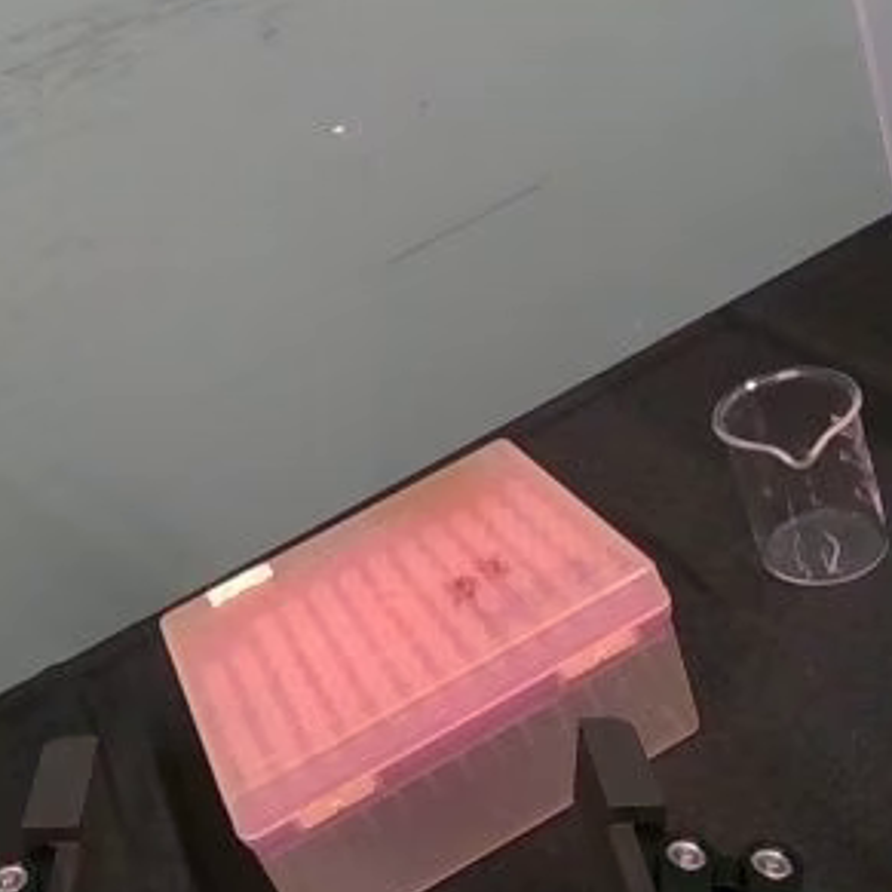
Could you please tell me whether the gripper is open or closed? The gripper is open.
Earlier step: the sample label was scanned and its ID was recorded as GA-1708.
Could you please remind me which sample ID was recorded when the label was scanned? The recorded sample ID was GA-1708.
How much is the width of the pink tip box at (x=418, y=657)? 11.6 centimetres
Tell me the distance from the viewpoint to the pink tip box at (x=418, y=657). 30.0 centimetres
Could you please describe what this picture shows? A pink-lidded pipette tip box and an empty clear beaker sit on a black surface in front of a plain grey-green background, with two dark gripper fingers at the bottom edge.
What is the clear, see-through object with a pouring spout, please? It is a clear beaker.
